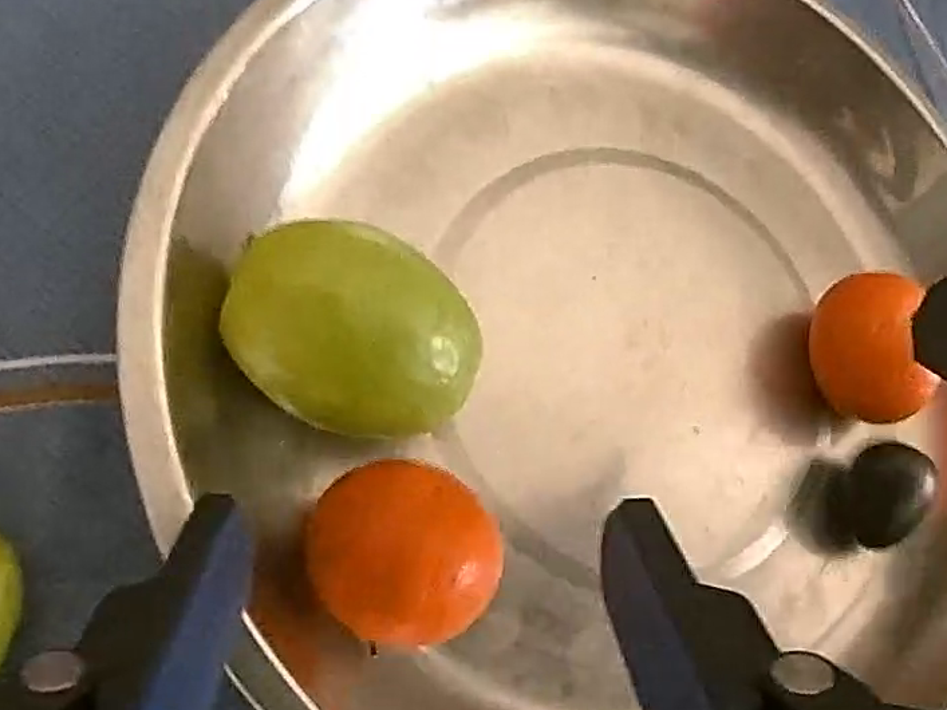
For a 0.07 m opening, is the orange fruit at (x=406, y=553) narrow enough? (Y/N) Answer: Y.
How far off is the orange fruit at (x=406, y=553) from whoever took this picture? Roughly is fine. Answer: Estimated at 0.14 m.
